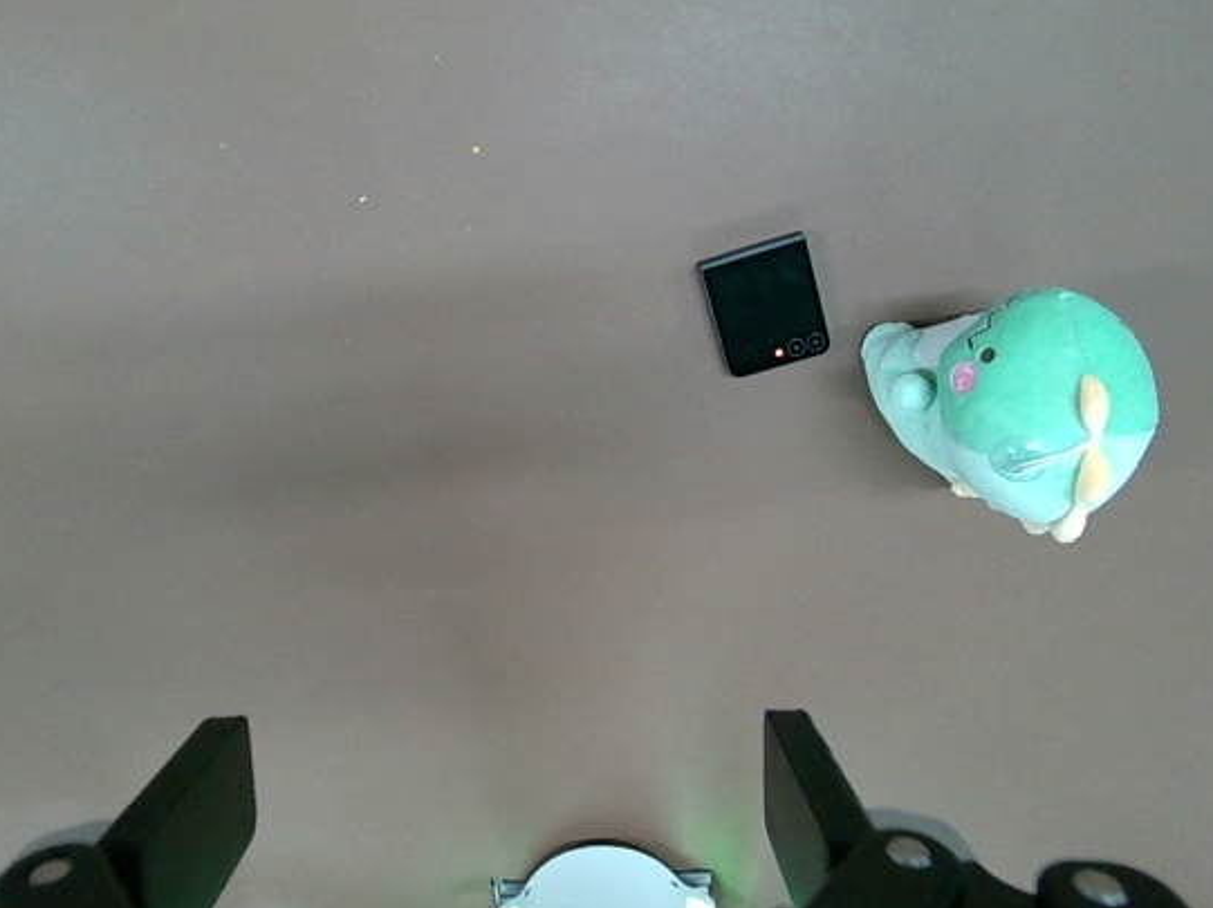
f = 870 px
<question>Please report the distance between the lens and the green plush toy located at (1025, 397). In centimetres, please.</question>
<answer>Approx. 42.4 cm</answer>
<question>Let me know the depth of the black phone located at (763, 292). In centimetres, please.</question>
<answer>Approx. 57.1 cm</answer>
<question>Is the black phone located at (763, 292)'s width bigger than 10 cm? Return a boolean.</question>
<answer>False</answer>
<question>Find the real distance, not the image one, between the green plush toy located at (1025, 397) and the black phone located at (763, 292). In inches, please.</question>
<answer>Approx. 7.5 in</answer>
